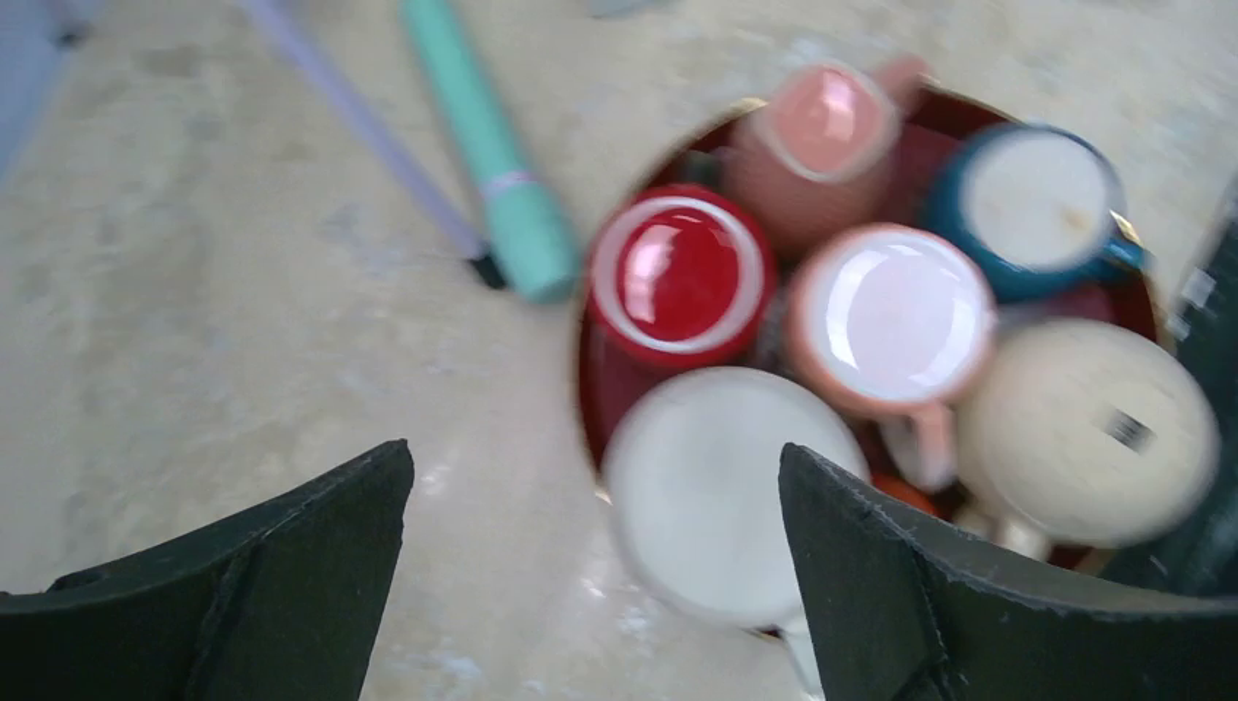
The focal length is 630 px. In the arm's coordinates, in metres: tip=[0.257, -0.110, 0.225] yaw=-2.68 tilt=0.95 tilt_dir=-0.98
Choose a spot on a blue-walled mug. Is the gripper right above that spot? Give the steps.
Blue-walled mug: at (1025, 205)
Where the gripper would land: (649, 443)
Gap right in the image ≈ 0.165 m
Gap up in the image ≈ 0.107 m
Image right, in the arm's axes = (cos(yaw), sin(yaw)) = (cos(-2.68), sin(-2.68)) = (-0.895, -0.445)
Image up, in the arm's axes = (-sin(yaw), cos(yaw)) = (0.445, -0.895)
Move = gap right · image right + gap up · image up = 0.165 · (-0.895, -0.445) + 0.107 · (0.445, -0.895) = (-0.100, -0.169) m
New position = tip + move = (0.257, -0.110) + (-0.100, -0.169) = (0.157, -0.279) m
Distance to move = √((-0.100)² + (-0.169)²) = 0.196 m
Lined up (within 0.02 m)? 0.196 ≥ 0.02, so no
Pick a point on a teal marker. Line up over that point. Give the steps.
Teal marker: at (535, 251)
Where the gripper would land: (649, 443)
Gap right in the image ≈ -0.070 m
Gap up in the image ≈ 0.096 m
Image right, in the arm's axes = (cos(yaw), sin(yaw)) = (cos(-2.68), sin(-2.68)) = (-0.895, -0.445)
Image up, in the arm's axes = (-sin(yaw), cos(yaw)) = (0.445, -0.895)
Move = gap right · image right + gap up · image up = -0.070 · (-0.895, -0.445) + 0.096 · (0.445, -0.895) = (0.105, -0.055) m
New position = tip + move = (0.257, -0.110) + (0.105, -0.055) = (0.362, -0.165) m
Distance to move = √(0.105² + (-0.055)²) = 0.119 m
Lined up before moving (within 0.02 m)? 0.119 ≥ 0.02, so no
